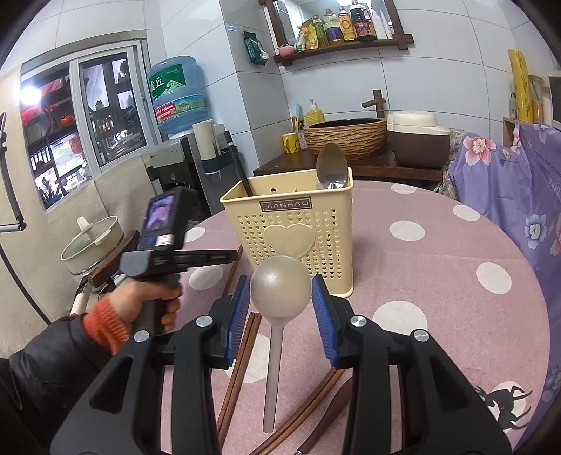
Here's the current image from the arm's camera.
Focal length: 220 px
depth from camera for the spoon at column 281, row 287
11.5 cm
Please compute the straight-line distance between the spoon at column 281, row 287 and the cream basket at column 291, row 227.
11.4 cm
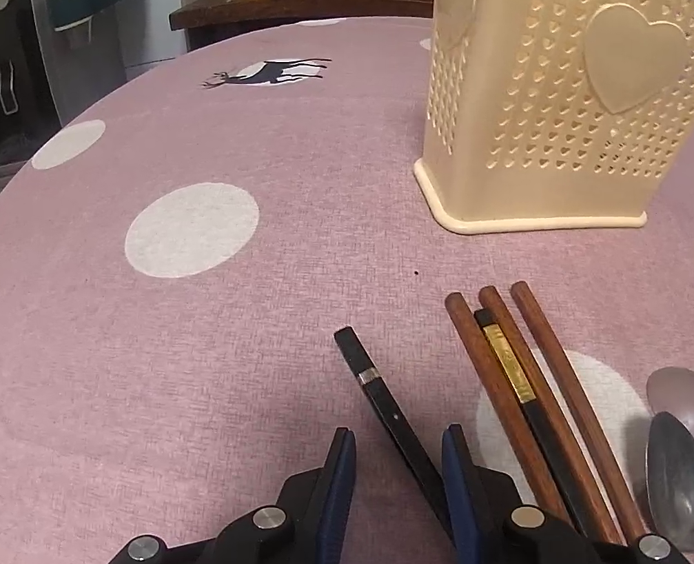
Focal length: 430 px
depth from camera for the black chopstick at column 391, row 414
13.0 cm
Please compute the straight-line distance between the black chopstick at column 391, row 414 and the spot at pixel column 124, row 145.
25.9 cm
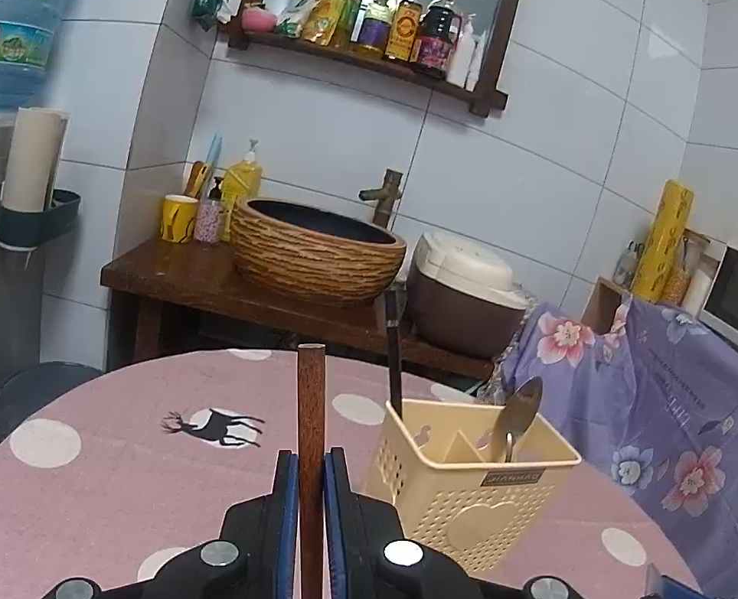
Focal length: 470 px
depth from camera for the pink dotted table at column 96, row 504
30.1 cm
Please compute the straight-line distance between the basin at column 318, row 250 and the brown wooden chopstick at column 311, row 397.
74.5 cm
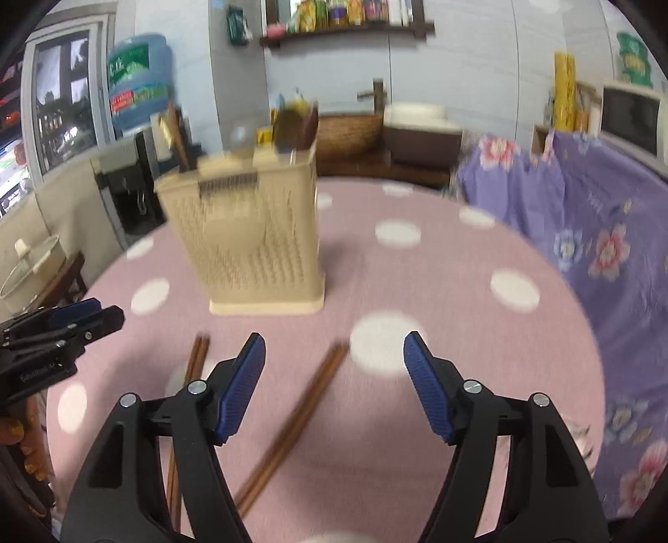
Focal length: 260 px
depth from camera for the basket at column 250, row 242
21.1 cm
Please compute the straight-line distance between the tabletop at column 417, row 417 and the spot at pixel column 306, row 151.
23.6 cm
